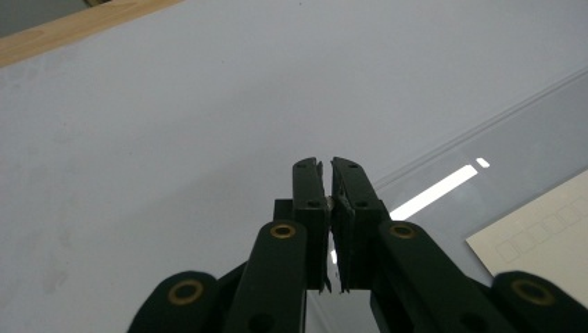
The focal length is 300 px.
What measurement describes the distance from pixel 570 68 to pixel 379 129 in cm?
14.1

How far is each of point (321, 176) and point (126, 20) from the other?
0.816ft

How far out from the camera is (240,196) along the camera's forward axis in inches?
6.81

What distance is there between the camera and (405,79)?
8.06 inches

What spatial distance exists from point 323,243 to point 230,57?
18.2cm

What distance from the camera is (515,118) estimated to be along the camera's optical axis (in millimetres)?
186

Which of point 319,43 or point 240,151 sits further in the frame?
point 319,43

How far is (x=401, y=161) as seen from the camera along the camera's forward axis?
0.177 m

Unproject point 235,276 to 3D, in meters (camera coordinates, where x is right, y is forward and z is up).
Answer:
(-0.013, 0.068, -0.025)

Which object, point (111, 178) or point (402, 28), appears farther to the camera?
point (402, 28)

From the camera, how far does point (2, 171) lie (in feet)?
0.620

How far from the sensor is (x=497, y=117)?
188 mm

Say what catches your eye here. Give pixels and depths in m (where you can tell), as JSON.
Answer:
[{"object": "clear acrylic sheet", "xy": [499, 160]}, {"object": "white rectangular card", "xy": [548, 235], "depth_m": 0.153}]

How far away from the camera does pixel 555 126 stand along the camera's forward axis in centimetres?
18.2

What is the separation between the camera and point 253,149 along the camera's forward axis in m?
0.186

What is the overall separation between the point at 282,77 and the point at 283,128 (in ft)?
0.142

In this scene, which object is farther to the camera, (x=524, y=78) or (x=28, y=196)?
(x=524, y=78)

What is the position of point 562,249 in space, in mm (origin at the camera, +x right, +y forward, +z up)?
(135, 150, -41)
